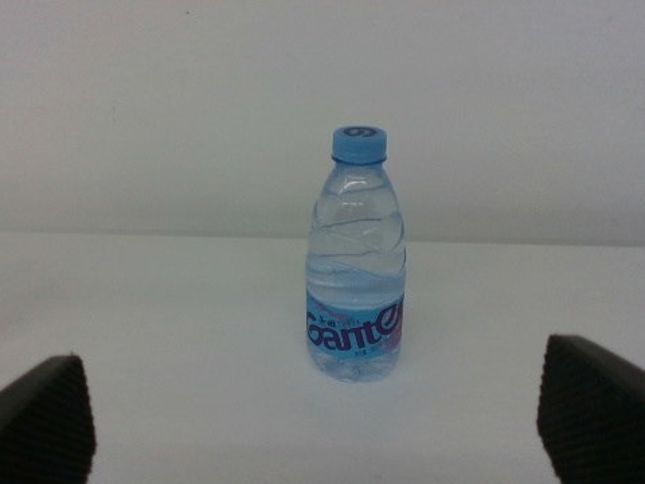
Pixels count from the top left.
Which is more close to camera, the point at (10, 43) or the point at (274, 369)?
the point at (274, 369)
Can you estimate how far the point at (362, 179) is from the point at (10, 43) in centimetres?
43.6 cm
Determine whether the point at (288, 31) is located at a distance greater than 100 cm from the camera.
nope
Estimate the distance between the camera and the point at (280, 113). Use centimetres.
60.6 cm
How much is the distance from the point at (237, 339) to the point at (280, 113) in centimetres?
25.8 cm
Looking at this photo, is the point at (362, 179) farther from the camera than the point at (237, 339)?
nope
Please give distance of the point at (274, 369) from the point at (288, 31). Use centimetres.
32.5 cm
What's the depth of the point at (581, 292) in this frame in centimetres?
52.0 cm
